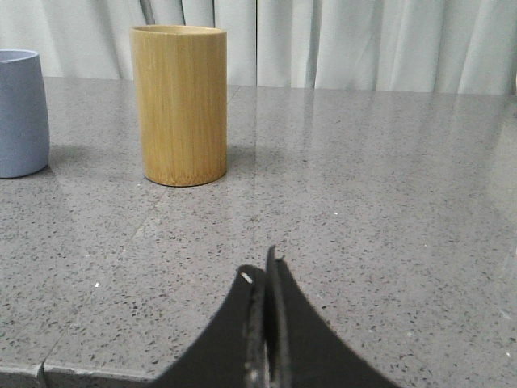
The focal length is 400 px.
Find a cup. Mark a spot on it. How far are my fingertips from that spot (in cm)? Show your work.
Where the fingertips would meet: pixel (266, 293), depth ≈ 11.7 cm
Cup: pixel (178, 60), depth ≈ 31.2 cm
Ahead = object depth - fingertip depth = 31.2 - 11.7 = 19.5 cm
Right of the fingertips ≈ -6.3 cm
Down from the fingertips ≈ -12.9 cm
Distance = sqrt(ahead^2 + right^2 + down^2) = sqrt(19.5^2 + (-6.3)^2 + (-12.9)^2) = 24.2 cm
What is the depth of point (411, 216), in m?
0.320
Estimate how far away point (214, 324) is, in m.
0.082
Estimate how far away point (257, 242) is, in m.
0.282
